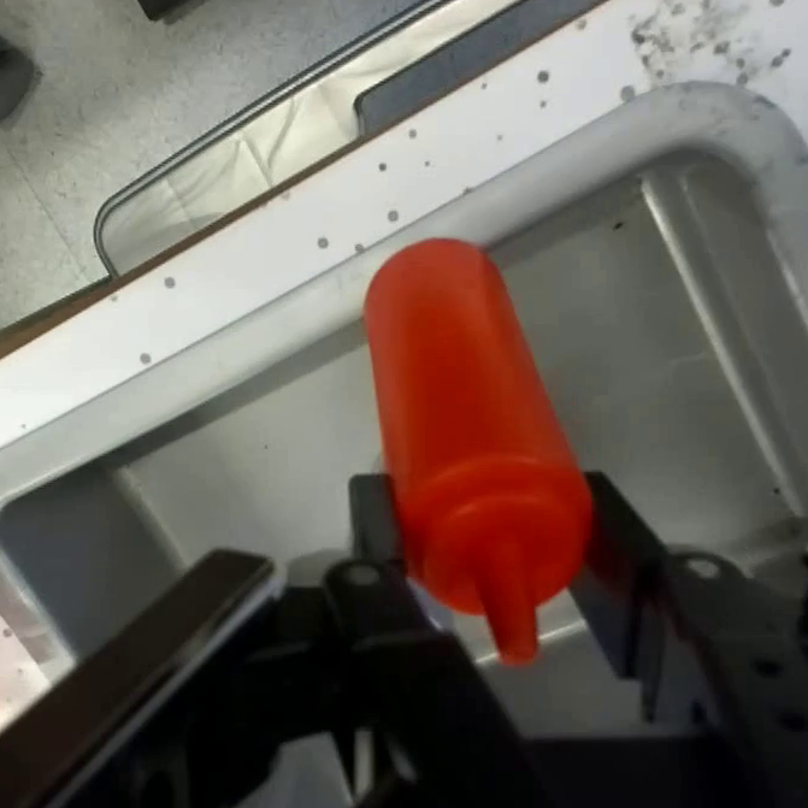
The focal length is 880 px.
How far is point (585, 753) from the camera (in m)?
0.09
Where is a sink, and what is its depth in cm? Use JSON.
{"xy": [636, 349], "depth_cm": 28.9}
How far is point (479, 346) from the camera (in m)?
0.17
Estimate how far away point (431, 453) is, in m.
0.15
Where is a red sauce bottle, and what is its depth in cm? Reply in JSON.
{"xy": [456, 375], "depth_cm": 16.8}
